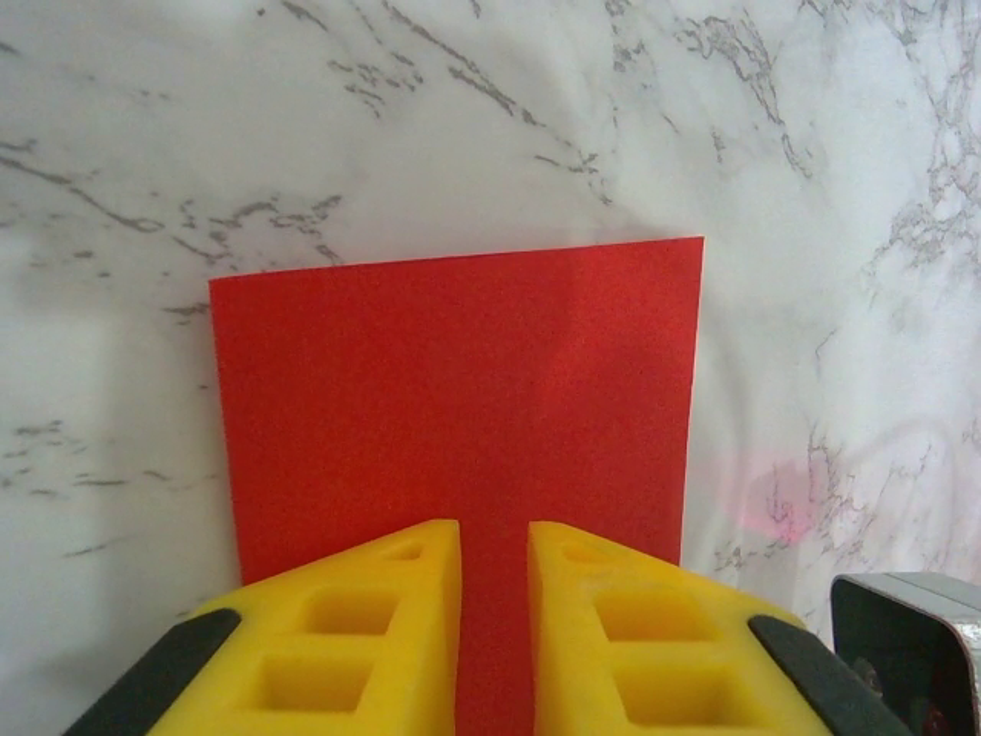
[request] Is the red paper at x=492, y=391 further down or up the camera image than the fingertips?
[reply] Up
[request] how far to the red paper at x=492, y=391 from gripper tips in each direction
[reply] Left by 0.0 inches, up by 0.9 inches, forward by 0.5 inches
